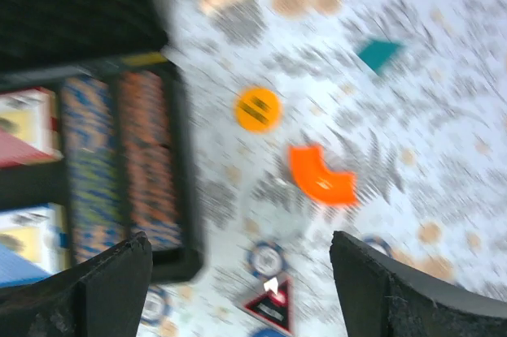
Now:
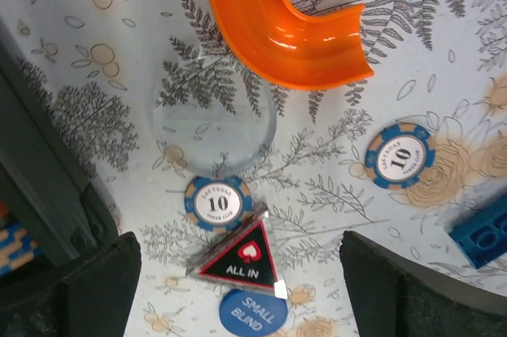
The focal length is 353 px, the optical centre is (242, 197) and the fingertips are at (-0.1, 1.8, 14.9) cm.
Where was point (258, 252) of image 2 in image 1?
[284, 300]
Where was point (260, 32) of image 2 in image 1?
[307, 175]
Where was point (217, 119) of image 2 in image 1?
[278, 212]
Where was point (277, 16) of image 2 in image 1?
[316, 170]
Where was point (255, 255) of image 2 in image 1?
[282, 302]
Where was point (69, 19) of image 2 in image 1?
[225, 155]
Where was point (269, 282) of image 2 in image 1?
[287, 327]
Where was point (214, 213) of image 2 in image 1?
[265, 267]
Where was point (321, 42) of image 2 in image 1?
[334, 184]
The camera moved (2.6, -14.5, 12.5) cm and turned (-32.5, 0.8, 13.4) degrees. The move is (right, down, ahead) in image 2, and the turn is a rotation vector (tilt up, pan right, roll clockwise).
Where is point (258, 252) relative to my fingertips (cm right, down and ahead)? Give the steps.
In image 1: (284, 300)
Lens distortion: small
Corrected for the turn = (284, 300) rotated by (32.5, -0.8, -13.4) degrees = (278, 84)
Disparity in y = 84 - 252 = -168 px
Pixels from centre = 84 - 197 = -113 px
Depth = (focal length × move down - pixels from centre × move ahead) / disparity = (353 × (-14.5) - (-113) × 12.5) / (-168) = (-5118.5 - (-1412.5)) / (-168) = -3706 / (-168) = 22.1 cm
Right of the camera = (x - centre x) × depth / focal length = (258 - 242) × 22.1 / 353 = 1.0 cm
Down from the camera = (y - centre y) × depth / focal length = (252 - 197) × 22.1 / 353 = 3.4 cm
From the fingertips = (right, down, depth) - fingertips = (1.0, 3.4, 22.1) - (-0.1, 1.8, 14.9) = (1.1, 1.6, 7.2) cm
Would closing now pinch that exact spot? no
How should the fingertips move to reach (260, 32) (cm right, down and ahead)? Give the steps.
In image 1: (307, 175)
Lens distortion: small
Corrected for the turn = (307, 175) rotated by (32.5, -0.8, -13.4) degrees = (281, -77)
Disparity in y = -77 - 32 = -109 px
Pixels from centre = -77 - 197 = -274 px
Depth = (focal length × move down - pixels from centre × move ahead) / disparity = (353 × (-14.5) - (-274) × 12.5) / (-109) = (-5118.5 - (-3425)) / (-109) = -1693.5 / (-109) = 15.5 cm
Right of the camera = (x - centre x) × depth / focal length = (260 - 242) × 15.5 / 353 = 0.8 cm
Down from the camera = (y - centre y) × depth / focal length = (32 - 197) × 15.5 / 353 = -7.2 cm
From the fingertips = (right, down, depth) - fingertips = (0.8, -7.2, 15.5) - (-0.1, 1.8, 14.9) = (0.9, -9.0, 0.6) cm
Would closing now pinch that exact spot? no
